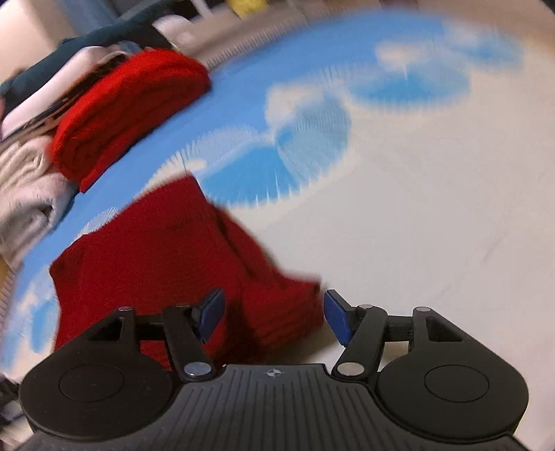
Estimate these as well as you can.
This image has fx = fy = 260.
Question: Estimate the camera's range to pixel (336, 138).
Answer: 33.4 cm

Question: Please determine how far apart pixel (336, 138) and pixel (256, 99) are.
Answer: 28.5 cm

Question: How much farther away does pixel (188, 130) sit than pixel (399, 82)?
Answer: 21.7 cm

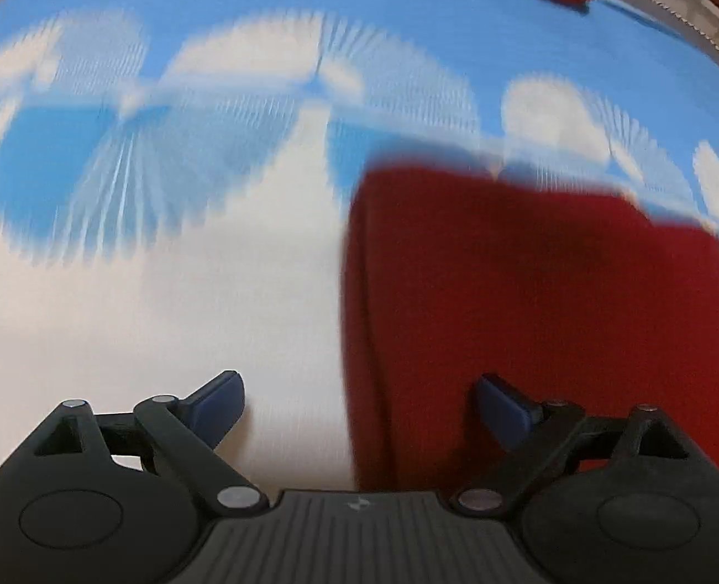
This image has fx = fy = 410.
Question: Estimate the camera's range to pixel (172, 233).
Answer: 23.3 cm

Question: Please determine how far apart pixel (184, 199) and pixel (57, 73) are.
Answer: 23.6 cm

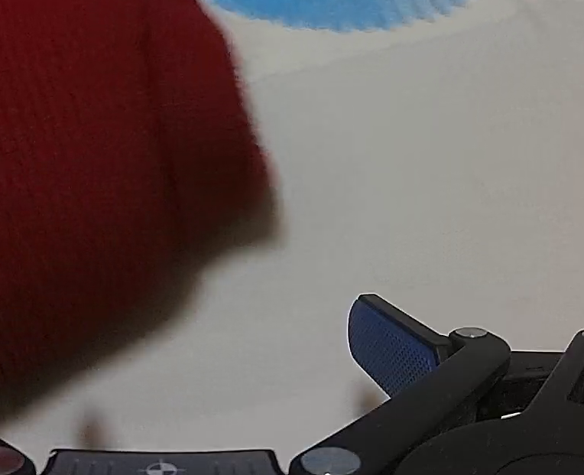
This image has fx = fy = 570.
Question: Estimate the camera's range to pixel (74, 361).
Answer: 22.3 cm

Question: Please determine how far apart pixel (582, 167) and pixel (74, 361) are.
Answer: 25.8 cm

